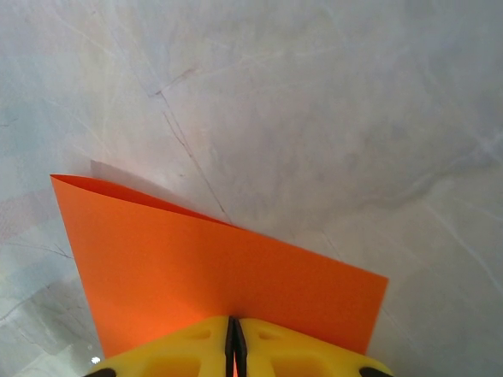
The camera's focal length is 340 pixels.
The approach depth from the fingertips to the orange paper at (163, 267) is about 1.1 cm.
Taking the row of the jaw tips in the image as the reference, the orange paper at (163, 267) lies above it.
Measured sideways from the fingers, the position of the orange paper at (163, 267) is 2.1 cm to the left.
